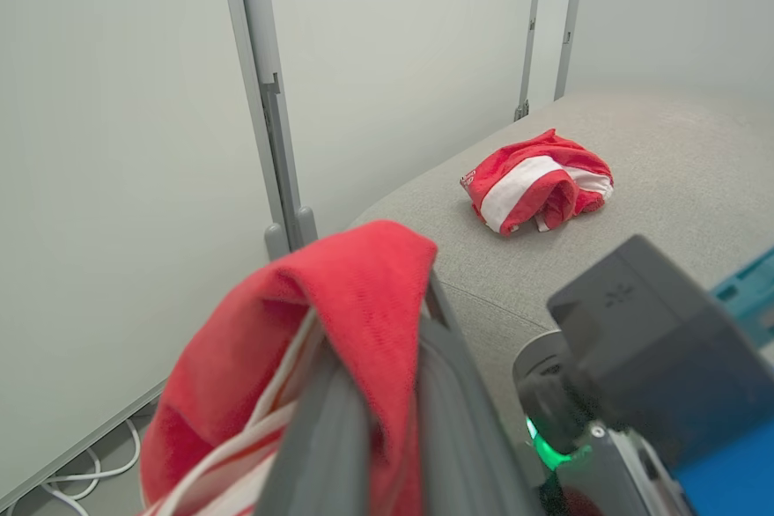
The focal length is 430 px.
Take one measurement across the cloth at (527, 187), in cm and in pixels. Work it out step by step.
Physical size ≈ 16.5 cm
Edge pixels: (476, 211), (597, 156)
Size in the image = √((597 − 476)² + (211 − 156)²) = 133 px
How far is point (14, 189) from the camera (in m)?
0.47
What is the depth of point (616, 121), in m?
0.83
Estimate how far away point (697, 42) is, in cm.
113.9
